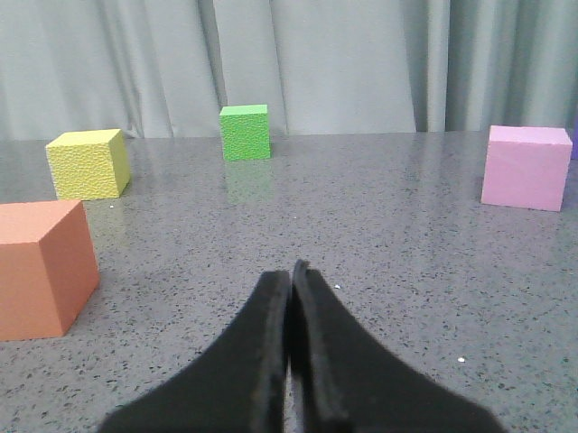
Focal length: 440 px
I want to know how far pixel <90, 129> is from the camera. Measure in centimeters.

72.5 cm.

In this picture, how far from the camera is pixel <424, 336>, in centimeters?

24.2 cm.

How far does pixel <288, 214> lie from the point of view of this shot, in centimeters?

40.6 cm.

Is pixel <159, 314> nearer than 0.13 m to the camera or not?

No.

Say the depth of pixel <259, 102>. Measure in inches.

26.6 in.

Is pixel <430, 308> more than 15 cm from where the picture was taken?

Yes.

